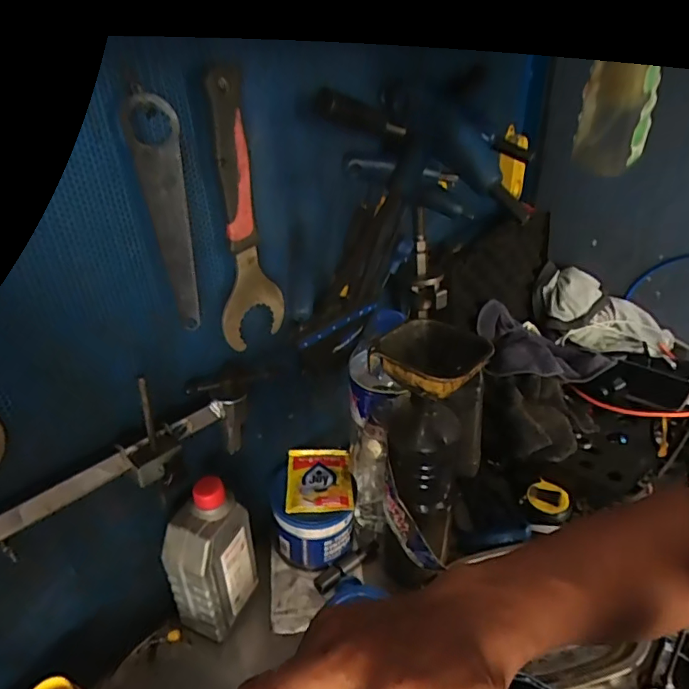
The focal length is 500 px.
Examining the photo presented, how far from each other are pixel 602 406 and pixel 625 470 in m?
0.127

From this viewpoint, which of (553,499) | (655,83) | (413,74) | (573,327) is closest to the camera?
(413,74)

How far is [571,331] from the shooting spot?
0.892 metres

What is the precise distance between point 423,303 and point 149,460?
1.323ft

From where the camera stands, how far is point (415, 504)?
0.526 metres

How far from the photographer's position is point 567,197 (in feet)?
2.365

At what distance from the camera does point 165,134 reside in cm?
36.1

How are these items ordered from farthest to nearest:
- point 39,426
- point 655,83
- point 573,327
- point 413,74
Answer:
1. point 573,327
2. point 655,83
3. point 39,426
4. point 413,74

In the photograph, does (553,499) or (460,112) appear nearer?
(460,112)

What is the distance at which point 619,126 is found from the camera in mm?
496

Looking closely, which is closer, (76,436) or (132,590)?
(76,436)

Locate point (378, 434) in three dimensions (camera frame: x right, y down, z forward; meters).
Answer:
(0.036, 0.096, 0.533)

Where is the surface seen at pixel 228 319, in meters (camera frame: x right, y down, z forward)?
(-0.111, -0.024, 0.480)

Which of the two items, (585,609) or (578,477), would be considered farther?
(578,477)

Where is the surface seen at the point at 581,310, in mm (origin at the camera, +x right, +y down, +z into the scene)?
(418, -59, 883)

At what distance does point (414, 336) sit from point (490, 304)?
0.329 metres

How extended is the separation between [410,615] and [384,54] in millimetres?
359

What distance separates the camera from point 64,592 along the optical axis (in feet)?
1.504

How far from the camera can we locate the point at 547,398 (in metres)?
0.744

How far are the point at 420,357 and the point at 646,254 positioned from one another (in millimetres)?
639

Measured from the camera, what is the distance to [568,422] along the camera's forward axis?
70.9 cm

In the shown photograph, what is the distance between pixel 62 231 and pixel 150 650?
0.440 m

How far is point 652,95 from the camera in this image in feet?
1.490
